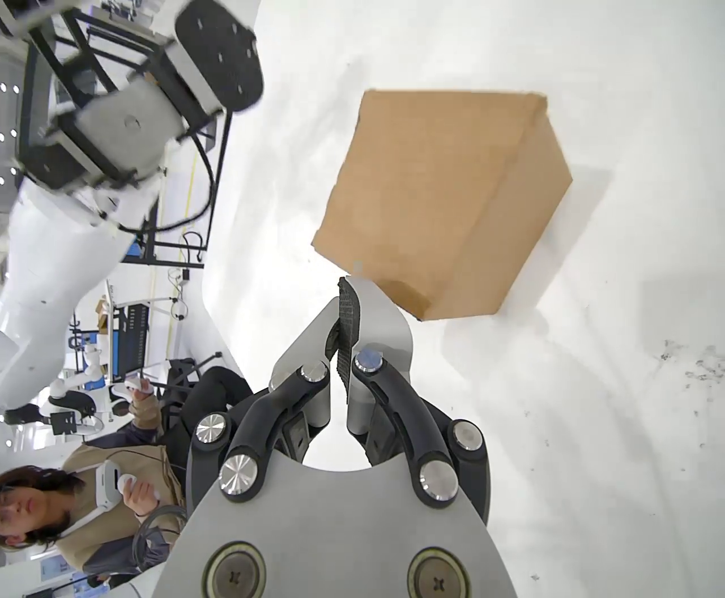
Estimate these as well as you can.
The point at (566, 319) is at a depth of 131mm.
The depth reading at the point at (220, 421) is 73mm.
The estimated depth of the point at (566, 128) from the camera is 129mm.
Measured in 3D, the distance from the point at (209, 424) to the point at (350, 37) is 338mm.
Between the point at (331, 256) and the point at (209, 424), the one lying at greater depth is the point at (331, 256).
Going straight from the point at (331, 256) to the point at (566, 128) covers 142mm.
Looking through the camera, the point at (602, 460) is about 117mm away.
